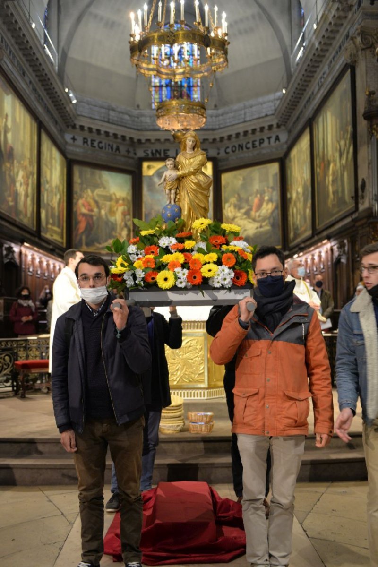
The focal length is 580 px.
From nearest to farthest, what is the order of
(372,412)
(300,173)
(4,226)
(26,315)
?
1. (372,412)
2. (26,315)
3. (4,226)
4. (300,173)

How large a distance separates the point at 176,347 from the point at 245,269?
36.2 inches

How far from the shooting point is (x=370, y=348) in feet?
10.2

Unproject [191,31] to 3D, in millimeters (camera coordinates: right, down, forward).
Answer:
(46, -5440, 12562)

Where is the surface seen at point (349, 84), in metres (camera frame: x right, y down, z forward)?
(4.74, -5.89, 17.17)

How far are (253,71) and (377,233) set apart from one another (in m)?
16.5

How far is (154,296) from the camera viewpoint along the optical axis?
4.18 metres

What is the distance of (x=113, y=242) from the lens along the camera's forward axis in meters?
4.20

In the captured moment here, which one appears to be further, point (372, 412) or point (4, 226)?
point (4, 226)

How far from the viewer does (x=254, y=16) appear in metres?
27.4

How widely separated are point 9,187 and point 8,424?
41.9 ft

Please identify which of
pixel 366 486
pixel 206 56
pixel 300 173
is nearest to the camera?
pixel 366 486

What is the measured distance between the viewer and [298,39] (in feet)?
83.3

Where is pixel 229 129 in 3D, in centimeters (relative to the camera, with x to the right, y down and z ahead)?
(194, -730, 2758)

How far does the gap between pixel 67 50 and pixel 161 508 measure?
25.9 m

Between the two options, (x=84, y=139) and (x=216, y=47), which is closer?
(x=216, y=47)

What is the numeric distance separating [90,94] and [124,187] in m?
4.58

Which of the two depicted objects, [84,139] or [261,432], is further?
[84,139]

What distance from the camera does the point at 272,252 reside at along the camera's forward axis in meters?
3.31

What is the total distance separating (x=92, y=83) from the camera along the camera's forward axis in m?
27.5

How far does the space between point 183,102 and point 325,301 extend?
18.1 feet

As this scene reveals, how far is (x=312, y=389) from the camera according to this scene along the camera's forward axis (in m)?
3.30

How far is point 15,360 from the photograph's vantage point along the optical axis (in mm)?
10180
